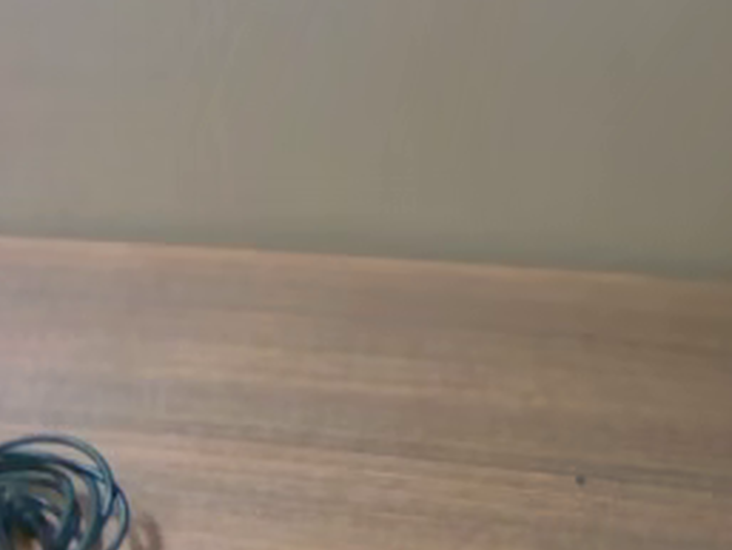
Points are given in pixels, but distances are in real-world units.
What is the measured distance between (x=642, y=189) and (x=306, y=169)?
0.234 metres

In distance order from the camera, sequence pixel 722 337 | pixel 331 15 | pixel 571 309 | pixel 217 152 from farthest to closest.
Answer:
pixel 217 152, pixel 331 15, pixel 571 309, pixel 722 337

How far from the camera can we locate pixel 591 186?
608 mm

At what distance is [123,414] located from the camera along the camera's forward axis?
0.499m

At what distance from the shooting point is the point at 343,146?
2.130ft

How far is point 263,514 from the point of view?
0.413 m

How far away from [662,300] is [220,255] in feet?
1.027

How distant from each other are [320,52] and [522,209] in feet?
0.557

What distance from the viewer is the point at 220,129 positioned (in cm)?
67.1

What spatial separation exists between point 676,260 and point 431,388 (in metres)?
0.223

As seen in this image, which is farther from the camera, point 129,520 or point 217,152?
point 217,152

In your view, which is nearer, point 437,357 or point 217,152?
point 437,357

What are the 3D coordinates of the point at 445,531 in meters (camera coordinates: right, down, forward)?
(0.035, 0.109, 0.390)

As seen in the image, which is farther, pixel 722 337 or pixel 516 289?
pixel 516 289

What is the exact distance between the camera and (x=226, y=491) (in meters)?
0.431

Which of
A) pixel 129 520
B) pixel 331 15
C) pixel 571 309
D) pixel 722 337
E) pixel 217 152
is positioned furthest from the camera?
pixel 217 152

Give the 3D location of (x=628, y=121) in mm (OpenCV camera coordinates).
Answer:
(170, -100, 583)

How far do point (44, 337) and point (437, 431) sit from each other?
0.261 m

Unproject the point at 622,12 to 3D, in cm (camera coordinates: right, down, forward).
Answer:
(15.9, -16.3, 55.7)

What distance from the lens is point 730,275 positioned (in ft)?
1.953

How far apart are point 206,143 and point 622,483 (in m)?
0.400

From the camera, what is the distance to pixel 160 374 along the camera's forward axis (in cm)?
53.4

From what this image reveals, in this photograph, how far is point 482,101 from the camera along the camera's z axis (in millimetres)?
606
